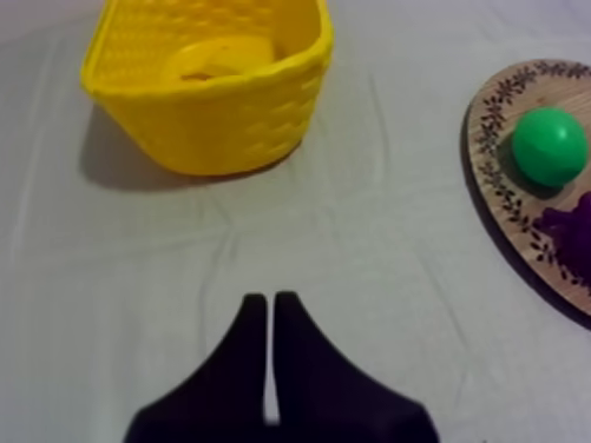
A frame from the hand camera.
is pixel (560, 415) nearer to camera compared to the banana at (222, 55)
yes
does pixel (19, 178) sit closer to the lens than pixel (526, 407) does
no
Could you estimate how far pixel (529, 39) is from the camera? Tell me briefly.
About 49.9 cm from the camera.
